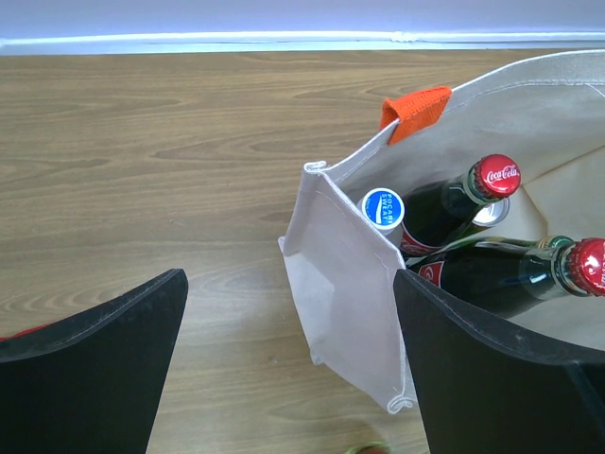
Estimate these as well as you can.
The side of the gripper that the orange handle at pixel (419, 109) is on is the right.
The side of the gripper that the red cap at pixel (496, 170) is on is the right.
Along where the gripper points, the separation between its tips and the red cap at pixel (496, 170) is 8.8 cm.
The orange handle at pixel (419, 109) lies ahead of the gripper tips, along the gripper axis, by 10.7 cm.
